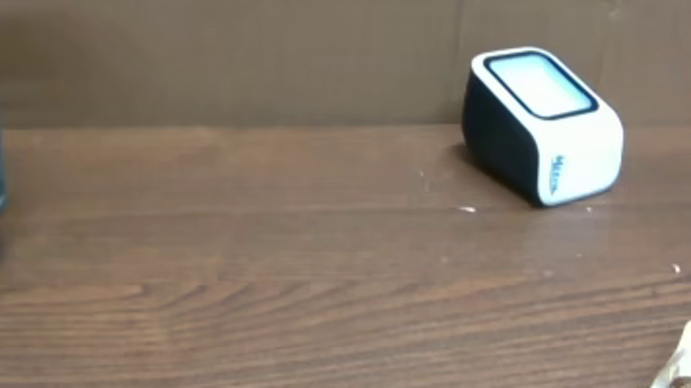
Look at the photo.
Q1. Farther one, the surface at (424, 204) or the surface at (614, 305)?
A1. surface at (424, 204)

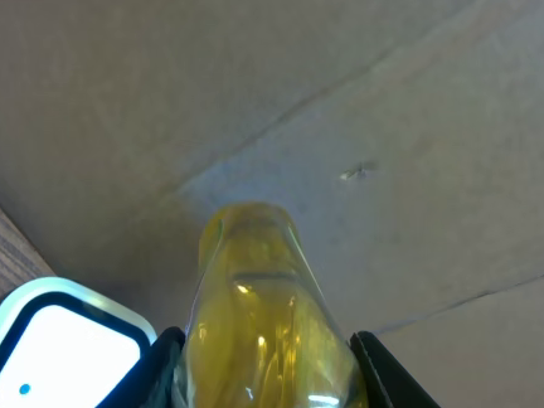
Q2. Farther one, the surface at (154, 289) or the surface at (268, 364)?
A2. surface at (154, 289)

